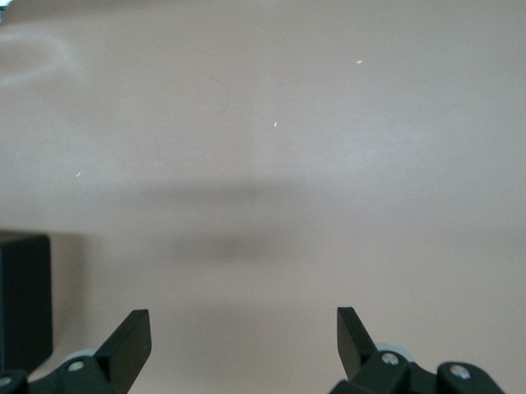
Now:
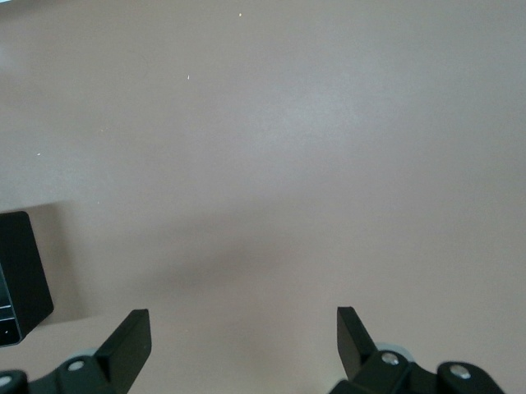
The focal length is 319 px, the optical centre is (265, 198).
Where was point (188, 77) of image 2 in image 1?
[275, 124]
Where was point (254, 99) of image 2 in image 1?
[351, 168]
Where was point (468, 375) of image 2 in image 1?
on the gripper
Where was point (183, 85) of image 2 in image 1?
[266, 132]
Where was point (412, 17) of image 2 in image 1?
out of view
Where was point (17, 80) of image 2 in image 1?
[75, 85]
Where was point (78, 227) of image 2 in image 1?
[102, 269]
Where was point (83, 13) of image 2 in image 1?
[168, 23]
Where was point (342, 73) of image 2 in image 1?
[473, 160]
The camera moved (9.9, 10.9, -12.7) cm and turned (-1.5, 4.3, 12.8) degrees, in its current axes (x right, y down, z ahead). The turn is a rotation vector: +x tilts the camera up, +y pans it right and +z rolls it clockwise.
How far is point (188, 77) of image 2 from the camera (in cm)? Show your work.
In image 1: (275, 124)
Lens distortion: small
With the camera's turn undone = (275, 124) rotated by (1.5, -4.3, -12.8) degrees = (233, 117)
Shift in x = 233 - 188 = 45 px
Pixels from centre = 233 - 265 = -32 px
Depth = (focal length * move right - pixels from centre * move ahead) / shift = (319 * 9.9 - (-32) * (-12.7)) / 45 = (3158.1 - 406.4) / 45 = 2751.7 / 45 = 61.1 cm
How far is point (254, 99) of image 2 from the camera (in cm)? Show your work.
In image 1: (351, 168)
Lens distortion: small
With the camera's turn undone = (351, 168) rotated by (1.5, -4.3, -12.8) degrees = (317, 145)
Shift in x = 317 - 254 = 63 px
Pixels from centre = 317 - 265 = 52 px
Depth = (focal length * move right - pixels from centre * move ahead) / shift = (319 * 9.9 - 52 * (-12.7)) / 63 = (3158.1 - (-660.4)) / 63 = 3818.5 / 63 = 60.6 cm
